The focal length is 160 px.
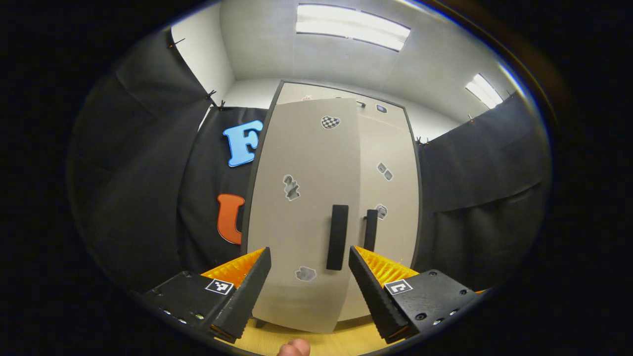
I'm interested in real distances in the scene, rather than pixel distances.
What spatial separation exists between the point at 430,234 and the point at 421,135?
1.54 metres

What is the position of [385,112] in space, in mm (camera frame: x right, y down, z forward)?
(259, -285, 490)

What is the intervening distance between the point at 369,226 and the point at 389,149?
255 mm

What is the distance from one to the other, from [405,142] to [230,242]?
0.90m

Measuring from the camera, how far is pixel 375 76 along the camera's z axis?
1512mm

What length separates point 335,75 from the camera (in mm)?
1622

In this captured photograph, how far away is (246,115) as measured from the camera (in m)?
0.91

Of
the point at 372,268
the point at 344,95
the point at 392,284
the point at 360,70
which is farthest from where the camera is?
the point at 360,70

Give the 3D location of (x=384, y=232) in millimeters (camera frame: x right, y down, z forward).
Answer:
(168, 144, 340)

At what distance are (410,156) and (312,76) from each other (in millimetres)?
1960

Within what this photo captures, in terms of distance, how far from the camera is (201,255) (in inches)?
22.45

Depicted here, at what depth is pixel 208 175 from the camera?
2.361ft

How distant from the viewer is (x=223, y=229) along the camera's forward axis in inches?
26.24

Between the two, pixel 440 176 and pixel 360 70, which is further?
pixel 360 70

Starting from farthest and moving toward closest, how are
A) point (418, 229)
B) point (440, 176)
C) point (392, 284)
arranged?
point (440, 176), point (418, 229), point (392, 284)

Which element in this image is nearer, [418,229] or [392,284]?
[392,284]

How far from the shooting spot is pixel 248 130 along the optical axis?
88.4 centimetres

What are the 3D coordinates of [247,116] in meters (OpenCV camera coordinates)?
(-0.452, -0.487, 0.907)

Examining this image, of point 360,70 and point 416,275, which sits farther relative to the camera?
point 360,70

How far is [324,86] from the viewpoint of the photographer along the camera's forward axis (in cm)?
49.5

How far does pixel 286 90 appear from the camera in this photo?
17.86 inches

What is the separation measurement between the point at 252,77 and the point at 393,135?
2135mm

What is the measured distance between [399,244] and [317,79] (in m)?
2.23
